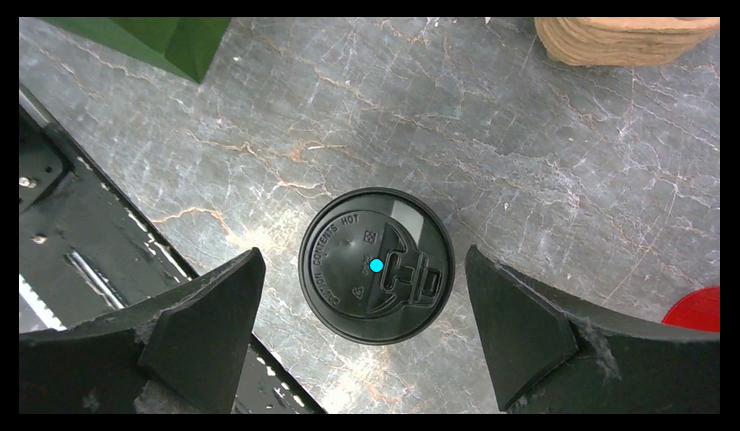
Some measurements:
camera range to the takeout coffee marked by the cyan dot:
19.6 cm
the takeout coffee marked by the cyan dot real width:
9.0 cm
